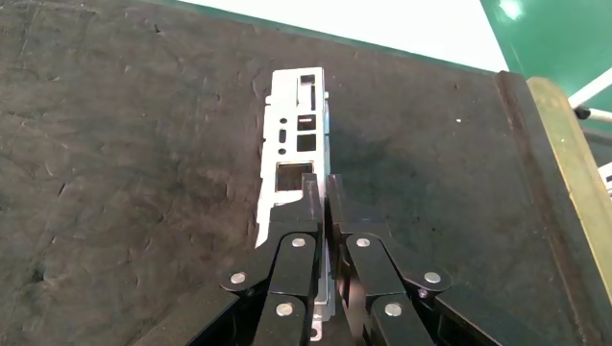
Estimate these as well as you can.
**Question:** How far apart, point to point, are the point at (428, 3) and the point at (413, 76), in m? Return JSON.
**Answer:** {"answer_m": 0.231}

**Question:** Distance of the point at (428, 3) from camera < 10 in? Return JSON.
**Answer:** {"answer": false}

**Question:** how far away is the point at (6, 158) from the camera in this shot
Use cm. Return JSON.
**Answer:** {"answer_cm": 18.5}

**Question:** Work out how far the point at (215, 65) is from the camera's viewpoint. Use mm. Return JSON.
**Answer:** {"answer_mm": 245}

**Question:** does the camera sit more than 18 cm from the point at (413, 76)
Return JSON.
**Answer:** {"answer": true}

